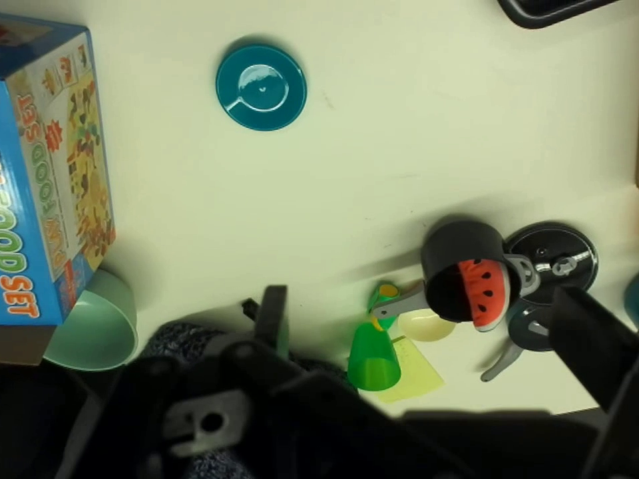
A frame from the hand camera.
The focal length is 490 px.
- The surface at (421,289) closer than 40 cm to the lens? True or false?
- False
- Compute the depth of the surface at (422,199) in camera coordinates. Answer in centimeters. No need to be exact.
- 61 cm
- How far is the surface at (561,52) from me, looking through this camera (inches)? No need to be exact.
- 20 in
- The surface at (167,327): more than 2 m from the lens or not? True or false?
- False
